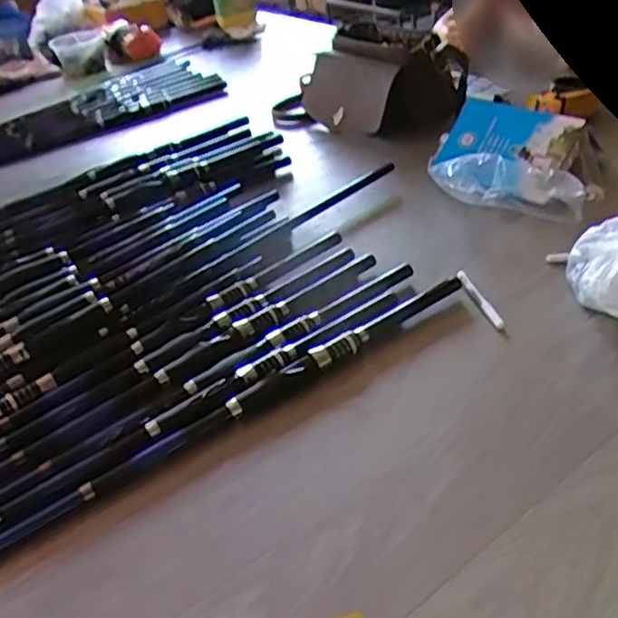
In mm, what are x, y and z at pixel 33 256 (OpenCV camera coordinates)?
(-415, -79, 963)

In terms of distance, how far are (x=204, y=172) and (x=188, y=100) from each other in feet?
1.575

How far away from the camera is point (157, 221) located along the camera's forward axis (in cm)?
98.8

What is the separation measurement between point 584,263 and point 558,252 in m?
0.084

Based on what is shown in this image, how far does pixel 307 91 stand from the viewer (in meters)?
1.368

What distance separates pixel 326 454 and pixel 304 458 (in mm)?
23

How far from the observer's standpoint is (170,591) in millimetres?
542

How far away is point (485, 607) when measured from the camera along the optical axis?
50.8cm

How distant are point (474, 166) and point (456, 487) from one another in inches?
21.21

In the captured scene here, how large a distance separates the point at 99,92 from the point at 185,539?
1331 millimetres

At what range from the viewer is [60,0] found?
2231 mm

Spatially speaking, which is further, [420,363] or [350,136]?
[350,136]

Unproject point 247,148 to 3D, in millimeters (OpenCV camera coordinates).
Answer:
(-115, -302, 1199)

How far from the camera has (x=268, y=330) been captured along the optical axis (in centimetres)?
78.4

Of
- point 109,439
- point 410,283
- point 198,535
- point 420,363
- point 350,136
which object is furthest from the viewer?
point 350,136

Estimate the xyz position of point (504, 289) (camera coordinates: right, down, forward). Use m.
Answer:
(0.254, -0.025, 0.830)

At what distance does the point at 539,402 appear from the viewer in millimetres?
669

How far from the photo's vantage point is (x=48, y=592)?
560 millimetres

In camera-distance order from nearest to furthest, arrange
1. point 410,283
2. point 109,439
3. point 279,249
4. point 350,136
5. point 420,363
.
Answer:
point 109,439
point 420,363
point 410,283
point 279,249
point 350,136

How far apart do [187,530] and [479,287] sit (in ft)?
1.555

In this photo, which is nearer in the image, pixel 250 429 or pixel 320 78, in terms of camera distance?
pixel 250 429

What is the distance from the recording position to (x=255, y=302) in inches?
32.76
